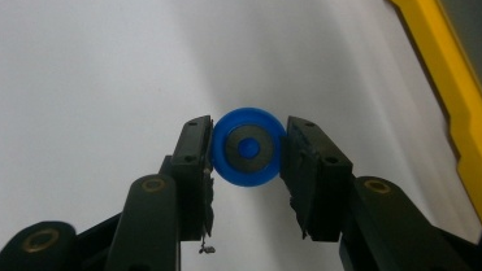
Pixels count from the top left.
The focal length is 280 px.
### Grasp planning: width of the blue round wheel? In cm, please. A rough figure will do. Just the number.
2

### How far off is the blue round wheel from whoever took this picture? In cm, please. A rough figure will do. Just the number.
9

